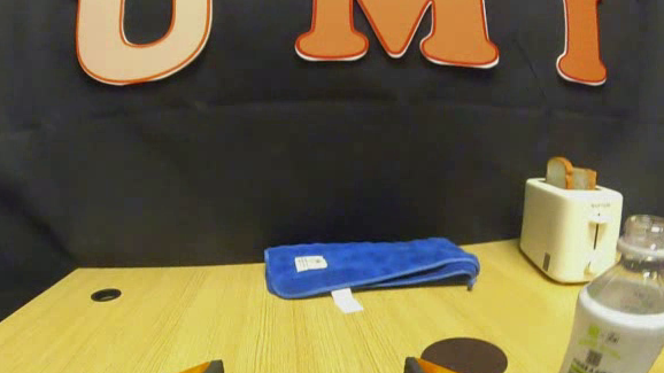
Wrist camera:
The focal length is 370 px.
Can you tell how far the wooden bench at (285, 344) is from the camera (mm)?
391 mm
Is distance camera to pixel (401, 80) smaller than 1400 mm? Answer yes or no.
yes
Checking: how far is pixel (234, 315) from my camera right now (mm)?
475 mm
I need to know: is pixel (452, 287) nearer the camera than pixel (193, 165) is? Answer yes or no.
yes
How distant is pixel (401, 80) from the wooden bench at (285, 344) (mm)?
507 mm
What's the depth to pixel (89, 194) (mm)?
601 mm
